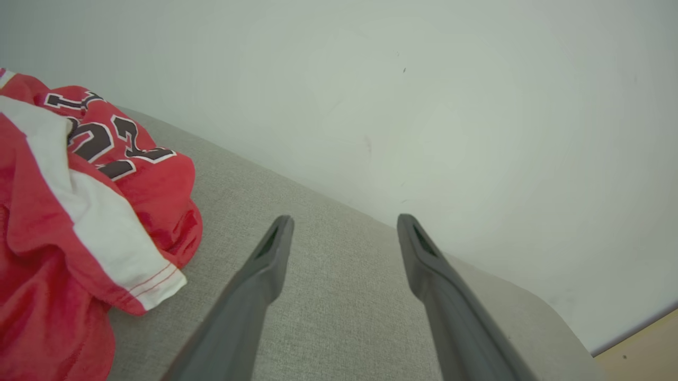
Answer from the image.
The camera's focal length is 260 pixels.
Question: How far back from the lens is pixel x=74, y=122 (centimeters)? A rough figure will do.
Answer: 20

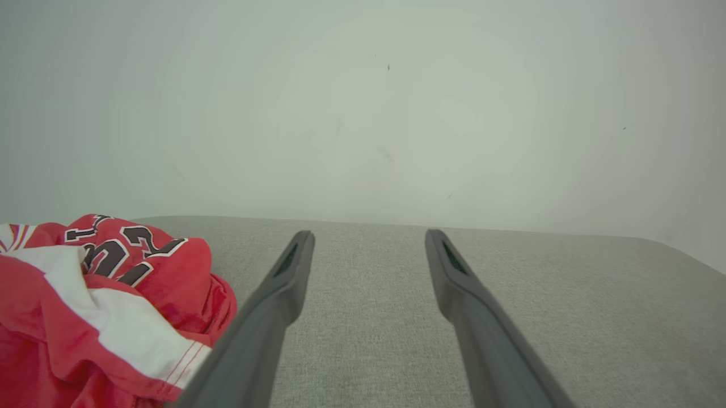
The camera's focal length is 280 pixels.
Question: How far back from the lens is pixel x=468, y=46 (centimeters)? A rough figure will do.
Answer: 51

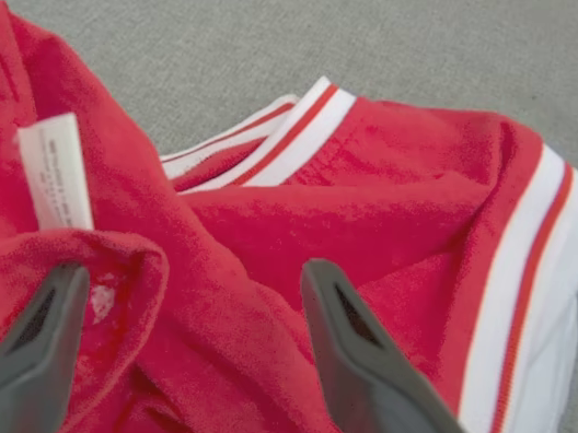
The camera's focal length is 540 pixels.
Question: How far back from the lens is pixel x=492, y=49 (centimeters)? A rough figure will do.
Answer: 34

